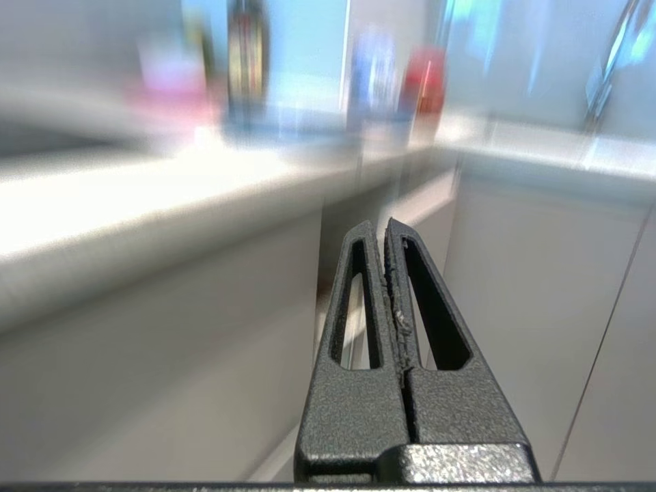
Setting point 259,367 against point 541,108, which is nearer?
point 259,367

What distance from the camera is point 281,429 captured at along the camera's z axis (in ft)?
2.069

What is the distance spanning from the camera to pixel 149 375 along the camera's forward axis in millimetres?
393

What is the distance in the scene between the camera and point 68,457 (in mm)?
343

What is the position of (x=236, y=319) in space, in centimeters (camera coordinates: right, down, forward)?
(-10.0, 7.9, 47.8)

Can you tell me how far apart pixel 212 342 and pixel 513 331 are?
24.50 inches

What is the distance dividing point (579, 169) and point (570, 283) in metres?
0.208

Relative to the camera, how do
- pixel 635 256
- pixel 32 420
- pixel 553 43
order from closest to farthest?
pixel 32 420 → pixel 635 256 → pixel 553 43

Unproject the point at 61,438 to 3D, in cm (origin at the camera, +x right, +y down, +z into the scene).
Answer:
(-20.1, 14.5, 33.3)

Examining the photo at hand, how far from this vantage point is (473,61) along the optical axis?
1353mm

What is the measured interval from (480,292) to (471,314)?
0.172 feet

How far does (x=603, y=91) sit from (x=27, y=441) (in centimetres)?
140.0

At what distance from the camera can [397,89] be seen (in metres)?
0.833

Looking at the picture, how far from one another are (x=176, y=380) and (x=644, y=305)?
73.5 centimetres

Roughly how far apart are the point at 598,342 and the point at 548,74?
0.828m

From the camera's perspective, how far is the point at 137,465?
0.407 m

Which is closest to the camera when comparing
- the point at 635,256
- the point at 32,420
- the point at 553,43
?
the point at 32,420

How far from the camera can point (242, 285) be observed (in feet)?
1.549

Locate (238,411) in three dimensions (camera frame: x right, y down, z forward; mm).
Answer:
(-107, 196, 524)

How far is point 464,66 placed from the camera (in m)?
1.373

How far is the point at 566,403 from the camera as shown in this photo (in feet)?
2.751

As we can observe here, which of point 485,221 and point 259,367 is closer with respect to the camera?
point 259,367
